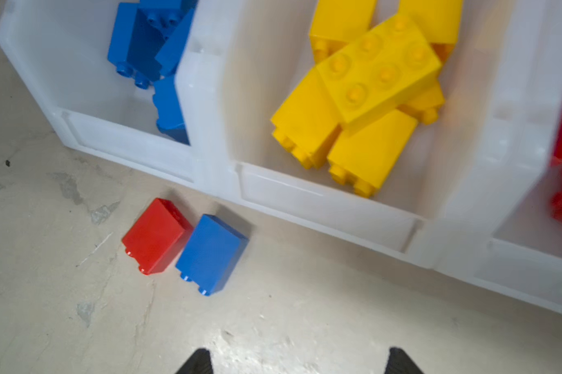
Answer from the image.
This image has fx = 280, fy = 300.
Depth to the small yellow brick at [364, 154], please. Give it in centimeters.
14.7
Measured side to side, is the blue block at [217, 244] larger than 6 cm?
No
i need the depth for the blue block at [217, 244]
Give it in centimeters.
17.9
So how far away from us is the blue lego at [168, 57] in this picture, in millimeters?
177
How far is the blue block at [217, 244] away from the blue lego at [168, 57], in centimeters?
11.6
